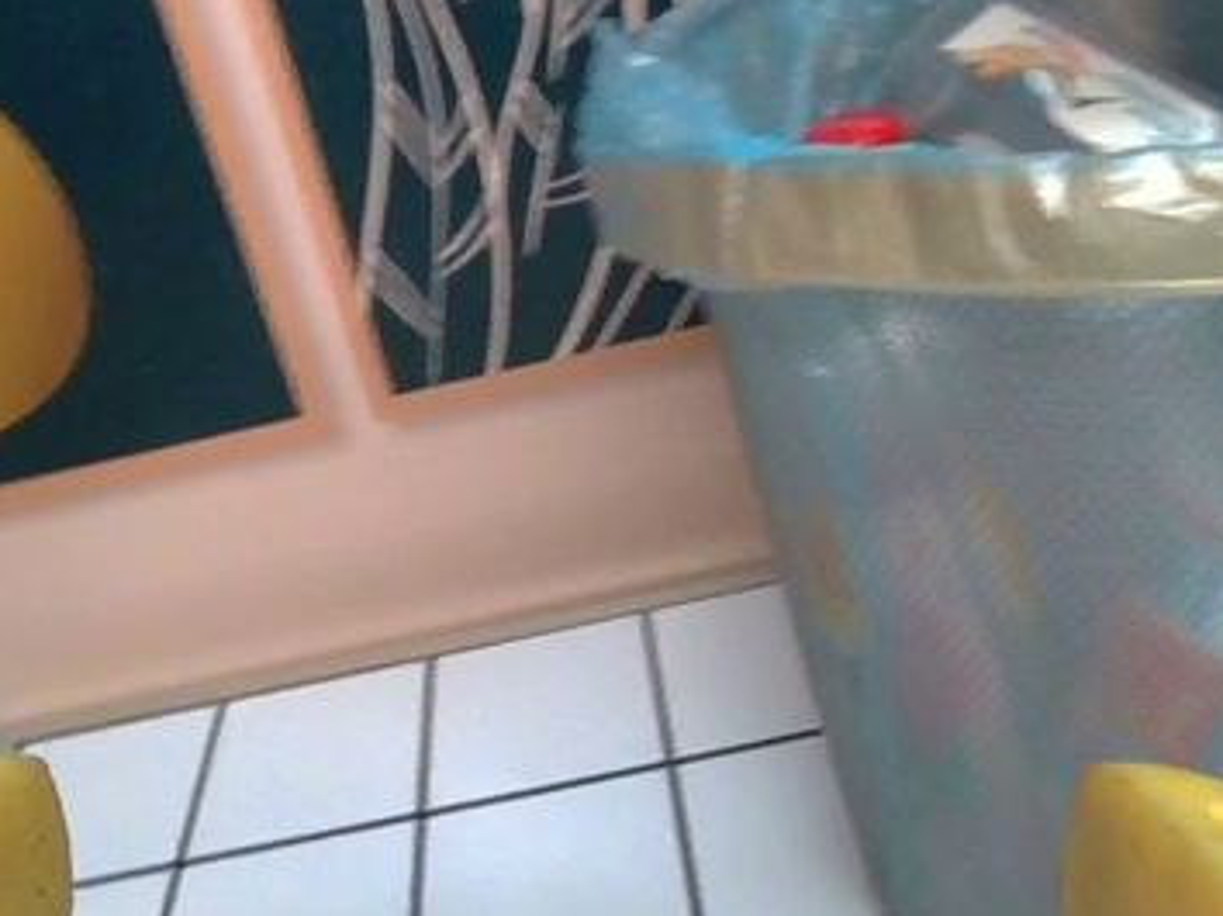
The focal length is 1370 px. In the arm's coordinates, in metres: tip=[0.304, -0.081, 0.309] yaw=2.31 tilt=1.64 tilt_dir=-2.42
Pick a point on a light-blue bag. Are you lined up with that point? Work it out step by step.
Light-blue bag: pixel (1000, 12)
Spot straight below the gripper: below the image
Offset right in the image ≈ 0.128 m
Offset up in the image ≈ 0.332 m
Image right, in the arm's axes = (cos(yaw), sin(yaw)) = (cos(2.31), sin(2.31)) = (-0.674, 0.739)
Image up, in the arm's axes = (-sin(yaw), cos(yaw)) = (-0.739, -0.674)
Move = offset right · image right + offset up · image up = 0.128 · (-0.674, 0.739) + 0.332 · (-0.739, -0.674) = (-0.332, -0.129) m
Goal = tip + move = (0.304, -0.081) + (-0.332, -0.129) = (-0.028, -0.210) m
Length of the move = √((-0.332)² + (-0.129)²) = 0.356 m
Lined up (within 0.02 m)? 0.356 ≥ 0.02, so no
